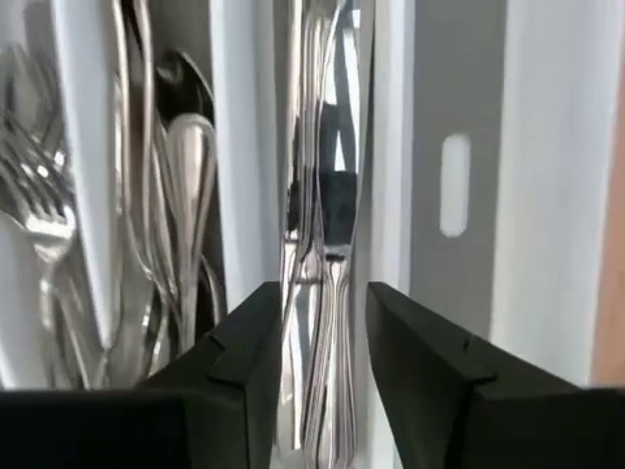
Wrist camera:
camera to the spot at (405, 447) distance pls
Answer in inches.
I'd estimate 3.2 in.

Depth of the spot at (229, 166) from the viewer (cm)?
Around 15.9 cm.

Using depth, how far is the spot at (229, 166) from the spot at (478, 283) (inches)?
Just about 4.6 in.

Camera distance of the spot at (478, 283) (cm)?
Maybe 18.9 cm.

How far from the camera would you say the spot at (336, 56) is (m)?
Looks like 0.169 m.

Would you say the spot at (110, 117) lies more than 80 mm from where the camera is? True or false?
True

